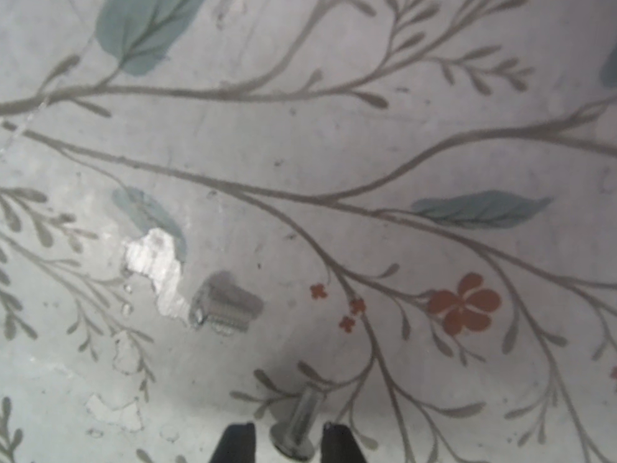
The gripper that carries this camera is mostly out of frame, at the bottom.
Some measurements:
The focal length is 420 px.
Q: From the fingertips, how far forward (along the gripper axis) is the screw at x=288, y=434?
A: 0.5 inches
